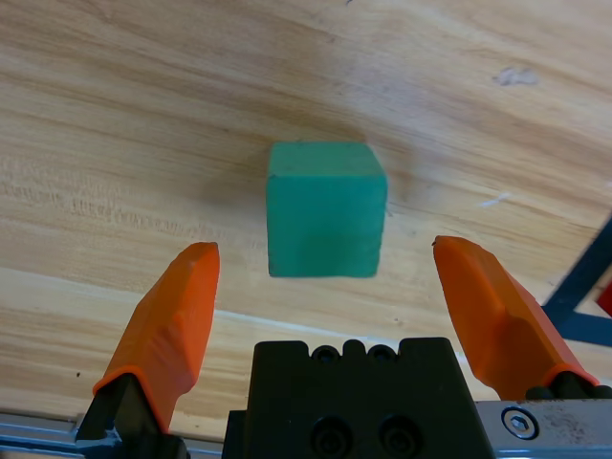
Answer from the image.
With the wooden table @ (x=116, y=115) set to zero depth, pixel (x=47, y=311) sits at 2 inches.
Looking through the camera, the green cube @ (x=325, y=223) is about 5 inches away.
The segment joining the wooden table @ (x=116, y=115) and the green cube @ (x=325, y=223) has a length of 4 inches.
